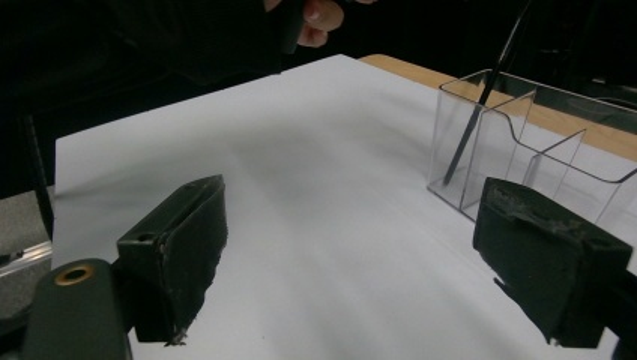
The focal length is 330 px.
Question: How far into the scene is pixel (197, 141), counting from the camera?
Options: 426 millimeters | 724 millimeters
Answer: 426 millimeters

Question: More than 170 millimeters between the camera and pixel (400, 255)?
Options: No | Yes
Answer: Yes

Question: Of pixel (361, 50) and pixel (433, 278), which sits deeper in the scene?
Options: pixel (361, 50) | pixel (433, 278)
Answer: pixel (361, 50)

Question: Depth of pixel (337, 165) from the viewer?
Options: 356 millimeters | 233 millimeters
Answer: 356 millimeters

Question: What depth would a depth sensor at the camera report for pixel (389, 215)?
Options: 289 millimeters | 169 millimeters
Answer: 289 millimeters

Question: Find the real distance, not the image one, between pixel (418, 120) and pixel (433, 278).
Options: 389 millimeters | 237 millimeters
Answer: 237 millimeters

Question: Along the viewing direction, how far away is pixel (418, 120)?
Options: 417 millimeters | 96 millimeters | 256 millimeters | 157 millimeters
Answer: 417 millimeters

